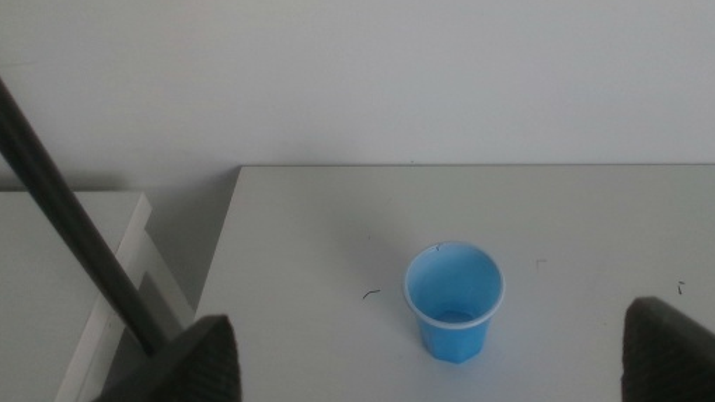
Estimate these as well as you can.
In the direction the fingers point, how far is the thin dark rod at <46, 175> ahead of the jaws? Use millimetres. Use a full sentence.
The gripper's remaining advance to be level with the thin dark rod at <46, 175> is 232 millimetres.
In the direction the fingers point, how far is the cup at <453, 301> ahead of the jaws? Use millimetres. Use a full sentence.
The gripper's remaining advance to be level with the cup at <453, 301> is 340 millimetres.
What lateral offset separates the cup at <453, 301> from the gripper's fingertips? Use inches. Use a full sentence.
Compared with the fingertips, the cup at <453, 301> sits off to the side by 1.0 inches right.
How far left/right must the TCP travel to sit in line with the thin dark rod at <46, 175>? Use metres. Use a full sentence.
Measured sideways from the fingers, the position of the thin dark rod at <46, 175> is 0.207 metres left.
